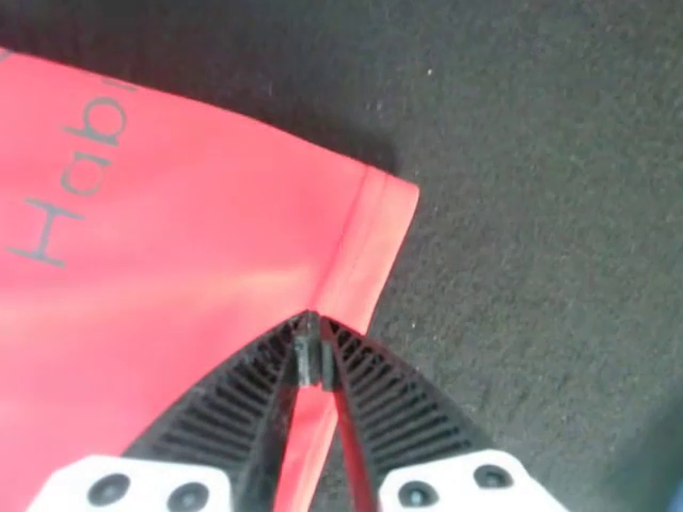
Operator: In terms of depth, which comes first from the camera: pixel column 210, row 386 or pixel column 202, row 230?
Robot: Pixel column 210, row 386
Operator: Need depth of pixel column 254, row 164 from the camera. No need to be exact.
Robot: ~15 cm
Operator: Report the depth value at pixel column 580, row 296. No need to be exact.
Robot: ~18 cm
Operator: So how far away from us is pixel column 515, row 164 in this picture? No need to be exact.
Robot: ~17 cm
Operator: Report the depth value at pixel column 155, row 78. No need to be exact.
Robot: ~16 cm
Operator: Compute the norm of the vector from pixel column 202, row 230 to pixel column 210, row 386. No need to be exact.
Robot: ~7 cm
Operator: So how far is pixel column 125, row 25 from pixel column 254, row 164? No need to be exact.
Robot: ~6 cm
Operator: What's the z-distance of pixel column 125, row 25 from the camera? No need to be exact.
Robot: ~16 cm
